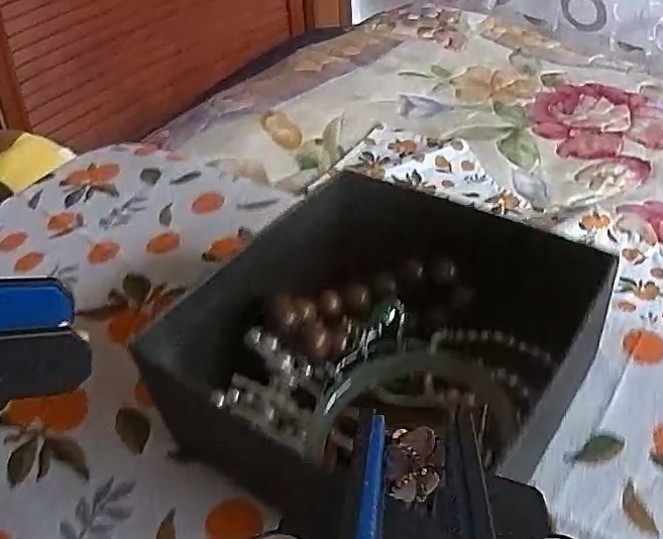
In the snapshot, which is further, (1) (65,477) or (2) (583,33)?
(2) (583,33)

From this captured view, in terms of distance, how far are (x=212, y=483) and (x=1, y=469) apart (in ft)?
0.33

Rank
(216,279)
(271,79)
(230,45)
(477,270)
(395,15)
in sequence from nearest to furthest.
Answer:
1. (216,279)
2. (477,270)
3. (271,79)
4. (230,45)
5. (395,15)

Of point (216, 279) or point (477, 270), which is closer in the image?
point (216, 279)

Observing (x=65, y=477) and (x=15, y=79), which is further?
(x=15, y=79)

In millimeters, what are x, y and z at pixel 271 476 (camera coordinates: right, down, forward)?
(-20, 64, 186)

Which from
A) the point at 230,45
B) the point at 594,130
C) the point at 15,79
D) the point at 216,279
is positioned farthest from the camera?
the point at 230,45

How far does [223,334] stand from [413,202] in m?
0.09

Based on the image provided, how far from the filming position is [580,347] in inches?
7.73

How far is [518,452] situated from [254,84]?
96.5 centimetres

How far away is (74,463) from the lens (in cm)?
23.4

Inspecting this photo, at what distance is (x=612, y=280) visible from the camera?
0.20 meters

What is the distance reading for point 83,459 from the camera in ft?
0.77

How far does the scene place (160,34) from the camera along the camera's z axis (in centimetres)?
104.5

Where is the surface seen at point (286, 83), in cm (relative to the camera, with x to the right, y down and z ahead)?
(-8.3, -31.7, 103.2)

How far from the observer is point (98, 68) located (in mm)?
960

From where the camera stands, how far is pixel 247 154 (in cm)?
86.6

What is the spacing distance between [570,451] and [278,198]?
223mm

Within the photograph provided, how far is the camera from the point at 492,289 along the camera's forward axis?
9.81 inches

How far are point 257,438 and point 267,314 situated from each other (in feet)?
0.24

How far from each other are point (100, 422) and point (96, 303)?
8.2 cm

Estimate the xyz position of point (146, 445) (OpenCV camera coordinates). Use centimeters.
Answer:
(-7.7, 7.1, 23.9)

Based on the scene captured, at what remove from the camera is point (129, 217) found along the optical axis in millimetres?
374
